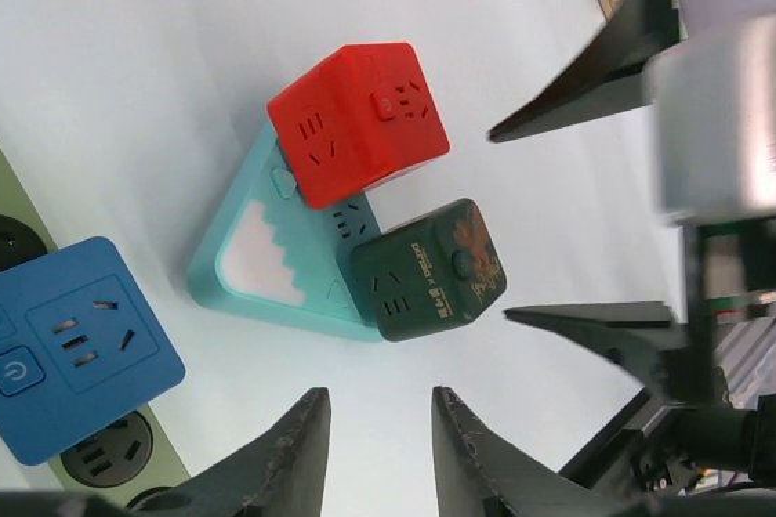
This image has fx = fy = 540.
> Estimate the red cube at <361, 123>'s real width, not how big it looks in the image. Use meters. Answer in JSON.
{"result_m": 0.079}
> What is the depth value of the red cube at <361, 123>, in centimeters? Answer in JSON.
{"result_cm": 24.3}
